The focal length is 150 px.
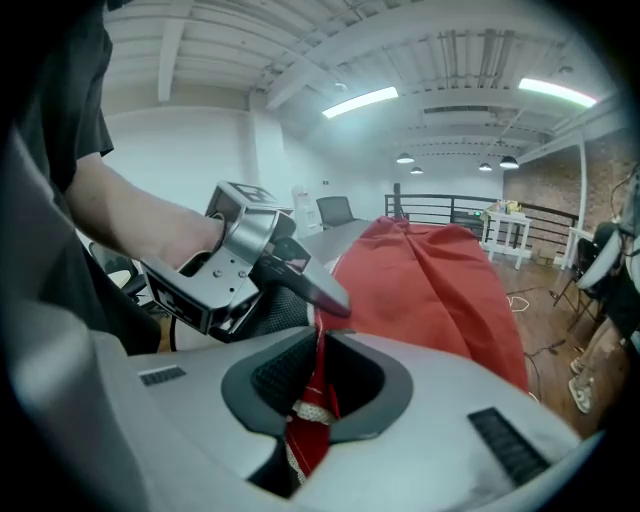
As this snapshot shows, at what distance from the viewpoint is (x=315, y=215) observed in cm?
313.6

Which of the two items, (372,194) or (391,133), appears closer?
(391,133)

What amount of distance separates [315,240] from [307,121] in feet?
11.17

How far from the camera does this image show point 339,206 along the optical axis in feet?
6.53

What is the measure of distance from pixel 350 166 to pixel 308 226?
261.4 cm

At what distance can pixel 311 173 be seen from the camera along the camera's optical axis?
3.10 m

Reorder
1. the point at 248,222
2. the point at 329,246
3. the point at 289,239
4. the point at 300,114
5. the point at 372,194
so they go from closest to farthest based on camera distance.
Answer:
the point at 248,222 < the point at 289,239 < the point at 329,246 < the point at 300,114 < the point at 372,194

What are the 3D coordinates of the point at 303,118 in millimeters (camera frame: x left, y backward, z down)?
(360, -2553, -2850)

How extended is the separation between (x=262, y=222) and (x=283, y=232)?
0.105 ft

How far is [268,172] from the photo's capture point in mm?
2161

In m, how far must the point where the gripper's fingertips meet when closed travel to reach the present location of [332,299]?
0.05

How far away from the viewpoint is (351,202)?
4423mm

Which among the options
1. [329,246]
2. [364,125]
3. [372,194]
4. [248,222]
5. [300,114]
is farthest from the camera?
[372,194]

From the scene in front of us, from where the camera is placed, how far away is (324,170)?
11.055 ft

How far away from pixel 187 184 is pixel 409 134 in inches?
210.79

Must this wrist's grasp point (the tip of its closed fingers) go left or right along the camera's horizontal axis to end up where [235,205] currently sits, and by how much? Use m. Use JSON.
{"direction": "left", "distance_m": 0.072}

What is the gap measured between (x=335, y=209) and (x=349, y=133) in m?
3.54

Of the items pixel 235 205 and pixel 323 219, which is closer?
pixel 235 205

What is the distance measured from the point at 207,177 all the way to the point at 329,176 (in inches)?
107.02

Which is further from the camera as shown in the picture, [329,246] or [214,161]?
[214,161]

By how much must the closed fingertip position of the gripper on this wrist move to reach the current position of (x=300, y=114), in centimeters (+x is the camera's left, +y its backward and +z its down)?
(40.9, -235.7, -293.4)

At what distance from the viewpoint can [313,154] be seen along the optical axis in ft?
9.94

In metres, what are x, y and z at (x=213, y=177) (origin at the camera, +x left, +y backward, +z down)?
(1.514, -1.741, -1.072)

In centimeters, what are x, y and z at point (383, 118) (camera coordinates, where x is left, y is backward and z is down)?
(-157.1, -285.6, -336.7)

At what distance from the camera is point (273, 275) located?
0.14 metres

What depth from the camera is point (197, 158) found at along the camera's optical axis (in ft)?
4.92
